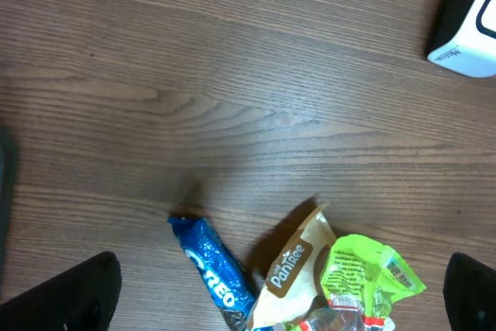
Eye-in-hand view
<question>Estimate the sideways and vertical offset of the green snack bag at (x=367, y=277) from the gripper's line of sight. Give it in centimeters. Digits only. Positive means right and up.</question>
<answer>+9.2, -16.9</answer>
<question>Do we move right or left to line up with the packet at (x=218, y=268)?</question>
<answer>left</answer>
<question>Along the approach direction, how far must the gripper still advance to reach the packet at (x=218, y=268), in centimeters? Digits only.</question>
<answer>17.3</answer>
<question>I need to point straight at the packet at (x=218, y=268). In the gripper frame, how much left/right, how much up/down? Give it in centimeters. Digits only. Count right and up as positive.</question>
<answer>-6.3, -17.4</answer>
